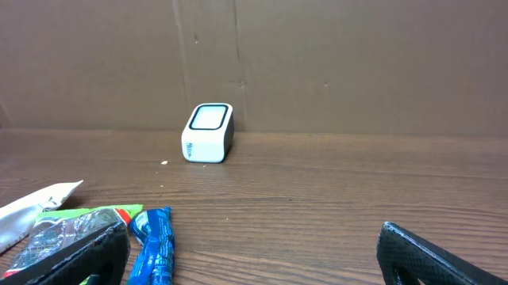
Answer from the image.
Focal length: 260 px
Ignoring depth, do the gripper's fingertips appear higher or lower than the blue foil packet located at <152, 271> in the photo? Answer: Higher
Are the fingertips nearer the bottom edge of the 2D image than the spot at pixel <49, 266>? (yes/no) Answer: No
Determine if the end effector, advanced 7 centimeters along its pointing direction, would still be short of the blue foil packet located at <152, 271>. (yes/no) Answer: Yes
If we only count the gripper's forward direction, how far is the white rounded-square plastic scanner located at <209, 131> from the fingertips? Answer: 41.1 centimeters
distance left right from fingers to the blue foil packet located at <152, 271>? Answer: 9.7 centimeters left
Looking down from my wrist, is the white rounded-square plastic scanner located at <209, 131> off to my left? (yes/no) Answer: Yes
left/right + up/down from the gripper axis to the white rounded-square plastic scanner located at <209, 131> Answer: 8.9 centimeters left / 12.6 centimeters down
